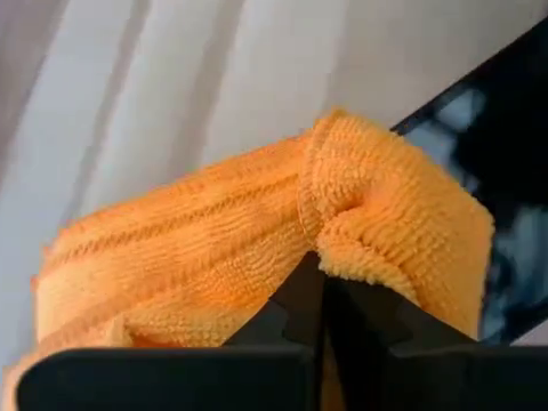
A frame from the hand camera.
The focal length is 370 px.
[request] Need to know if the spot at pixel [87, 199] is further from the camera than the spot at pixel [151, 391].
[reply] yes
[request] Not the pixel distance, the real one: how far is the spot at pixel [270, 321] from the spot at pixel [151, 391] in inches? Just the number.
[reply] 1.3
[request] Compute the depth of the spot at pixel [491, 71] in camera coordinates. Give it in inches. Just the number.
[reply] 4.1
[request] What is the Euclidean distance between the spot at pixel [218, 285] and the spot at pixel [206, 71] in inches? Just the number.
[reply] 3.1
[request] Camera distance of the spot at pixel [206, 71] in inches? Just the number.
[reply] 5.4
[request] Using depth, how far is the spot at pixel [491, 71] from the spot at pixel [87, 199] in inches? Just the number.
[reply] 5.7
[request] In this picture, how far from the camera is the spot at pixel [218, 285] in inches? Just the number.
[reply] 4.1
